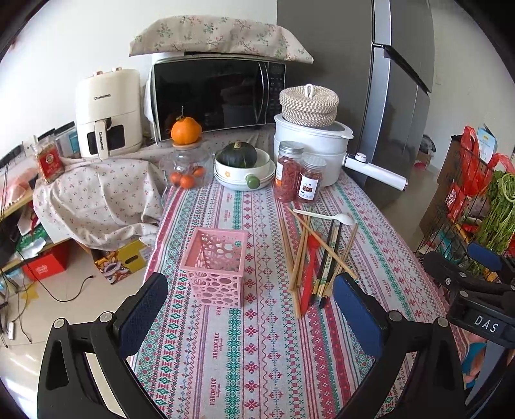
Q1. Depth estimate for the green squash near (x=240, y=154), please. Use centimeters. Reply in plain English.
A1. Relative to the camera, the green squash near (x=240, y=154) sits at a depth of 49.4 cm.

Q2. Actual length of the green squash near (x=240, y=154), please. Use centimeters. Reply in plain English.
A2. Lengthwise, the green squash near (x=240, y=154) comes in at around 10.5 cm.

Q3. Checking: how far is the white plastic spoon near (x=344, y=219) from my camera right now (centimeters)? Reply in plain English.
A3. The white plastic spoon near (x=344, y=219) is at a depth of 44.7 cm.

